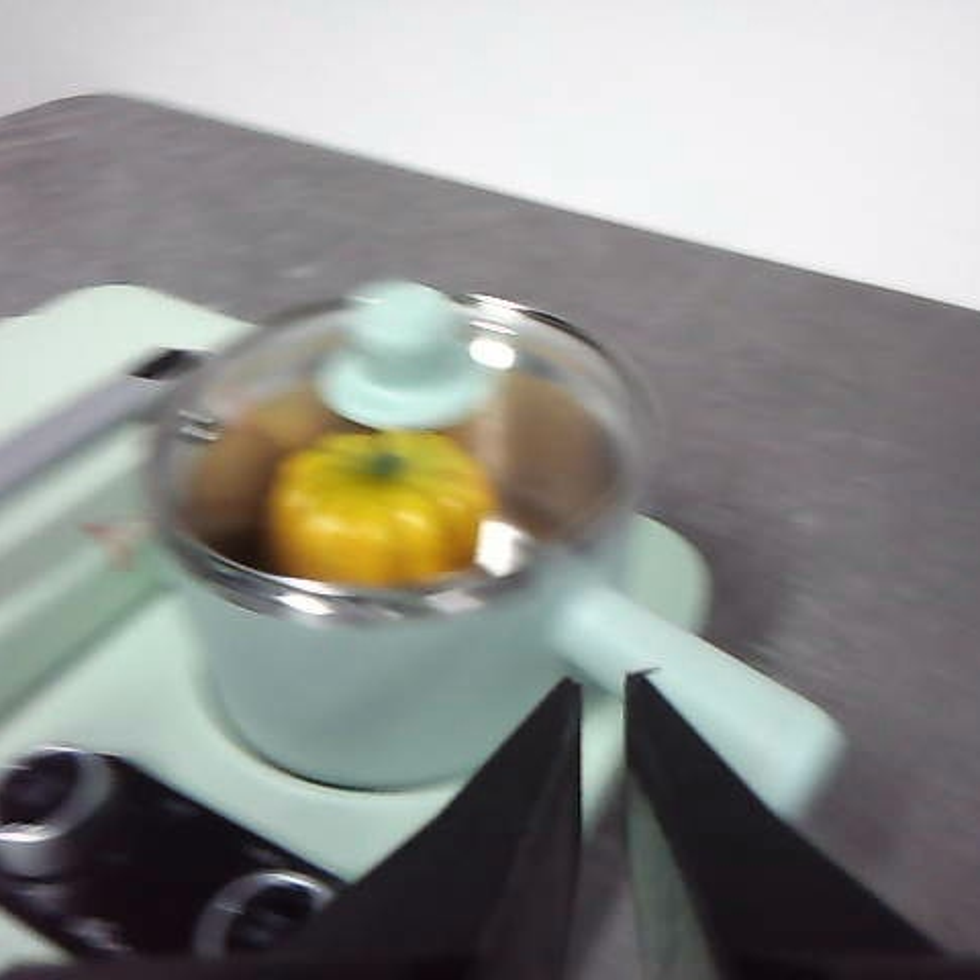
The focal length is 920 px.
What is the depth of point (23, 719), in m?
0.30
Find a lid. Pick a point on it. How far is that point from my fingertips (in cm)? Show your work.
Where the fingertips would meet: pixel (607, 708), depth ≈ 12.3 cm
Lid: pixel (405, 429), depth ≈ 26.9 cm
Forward = object depth - fingertip depth = 26.9 - 12.3 = 14.6 cm
Right of the fingertips ≈ -5.8 cm
Down from the fingertips ≈ -4.6 cm
Distance = sqrt(forward^2 + right^2 + down^2) = sqrt(14.6^2 + (-5.8)^2 + (-4.6)^2) = 16.4 cm
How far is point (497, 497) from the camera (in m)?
0.37
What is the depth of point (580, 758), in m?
0.11
